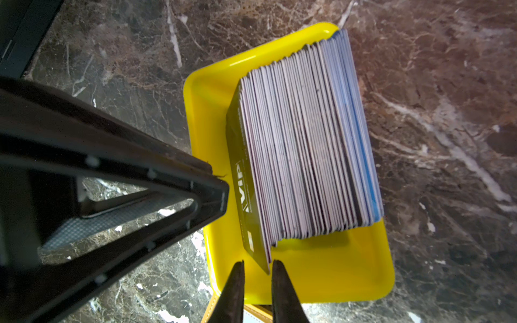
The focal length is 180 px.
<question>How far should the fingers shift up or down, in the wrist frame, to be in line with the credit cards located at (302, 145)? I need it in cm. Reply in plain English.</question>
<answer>In the eye-in-hand camera, the up/down gap between the gripper's aim and the credit cards located at (302, 145) is 5.6cm up.</answer>
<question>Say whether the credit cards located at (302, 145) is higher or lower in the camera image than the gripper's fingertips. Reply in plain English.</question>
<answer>The credit cards located at (302, 145) is higher in the camera image.</answer>
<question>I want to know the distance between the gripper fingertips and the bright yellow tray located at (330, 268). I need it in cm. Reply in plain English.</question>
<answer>The distance from the fingertips to the bright yellow tray located at (330, 268) is 4.5cm.</answer>
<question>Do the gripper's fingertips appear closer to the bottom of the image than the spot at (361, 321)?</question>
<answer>No.</answer>
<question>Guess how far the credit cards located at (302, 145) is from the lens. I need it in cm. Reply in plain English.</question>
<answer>Seen from the camera, the credit cards located at (302, 145) lies at a depth of 8.9cm.</answer>
